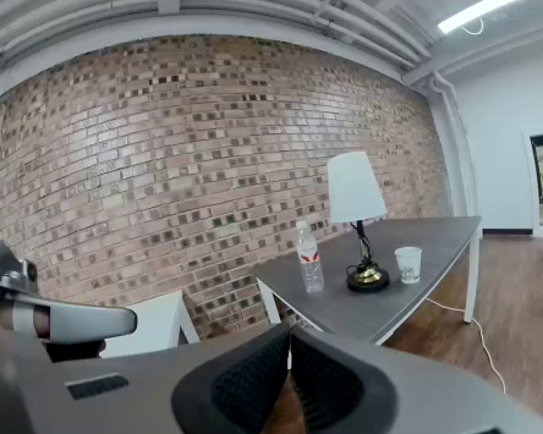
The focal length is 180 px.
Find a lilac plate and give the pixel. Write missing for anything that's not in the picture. missing
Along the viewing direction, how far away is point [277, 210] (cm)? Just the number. 110.3
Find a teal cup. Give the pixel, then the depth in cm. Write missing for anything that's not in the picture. missing
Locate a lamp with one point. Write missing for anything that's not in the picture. [355, 187]
